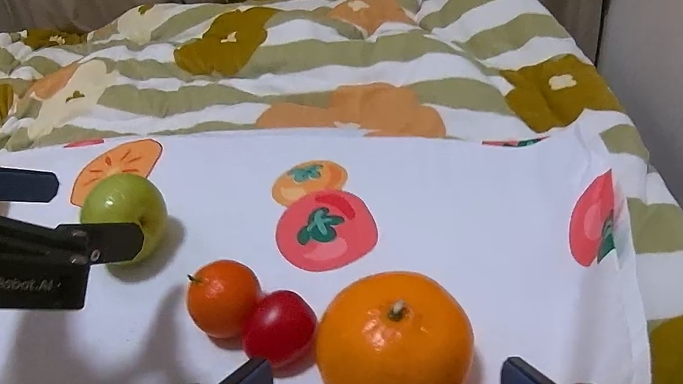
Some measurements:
Wedging a spacer between the red tomato at (328, 230) and the green apple at (125, 198), should it be placed just left or right of the red tomato at (328, 230) in the image?

left

Asked which side of the green apple at (125, 198) the red tomato at (328, 230) is on, which answer would be a lie, right or left?

left

